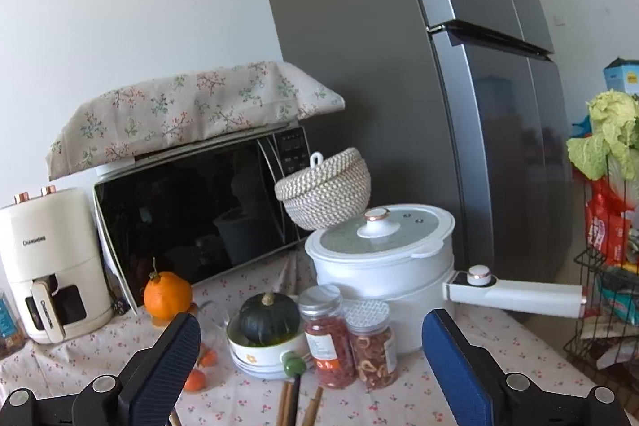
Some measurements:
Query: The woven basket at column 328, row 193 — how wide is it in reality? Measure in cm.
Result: 16.1 centimetres.
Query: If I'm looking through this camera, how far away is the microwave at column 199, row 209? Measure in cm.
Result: 61.1 centimetres.
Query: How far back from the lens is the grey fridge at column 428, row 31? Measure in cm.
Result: 57.0 centimetres.
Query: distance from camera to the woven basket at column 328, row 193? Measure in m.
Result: 0.541 metres.
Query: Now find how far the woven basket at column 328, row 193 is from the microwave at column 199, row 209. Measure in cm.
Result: 25.7 centimetres.
